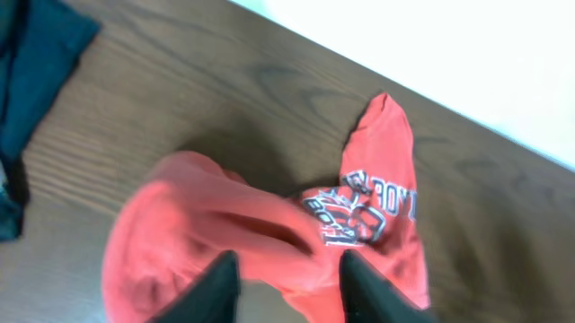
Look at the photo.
Alignment to the cloth @ (x=47, y=34), two components please: lateral and vertical. A rough figure will do. Left by 29 cm and up by 6 cm.
Would a 50 cm advance of the TCP along its approach vector fall short of the cloth @ (x=47, y=34)? No.
